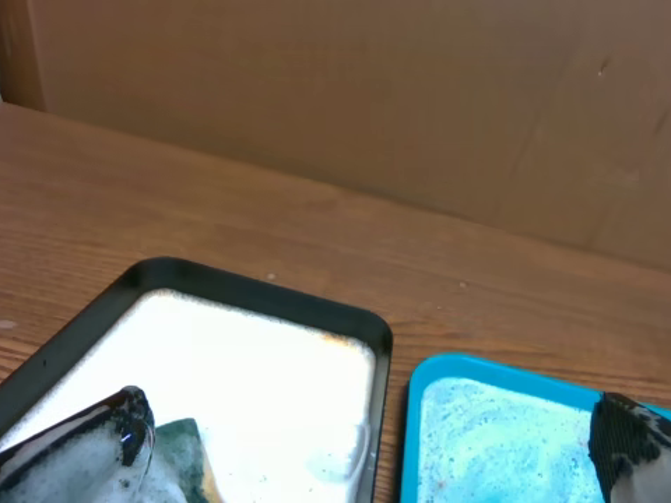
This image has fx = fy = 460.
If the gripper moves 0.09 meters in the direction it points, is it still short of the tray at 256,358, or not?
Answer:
Yes.
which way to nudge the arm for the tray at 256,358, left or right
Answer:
Left.
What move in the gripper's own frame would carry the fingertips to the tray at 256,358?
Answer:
Left 0.078 meters, then down 0.126 meters, then forward 0.172 meters.
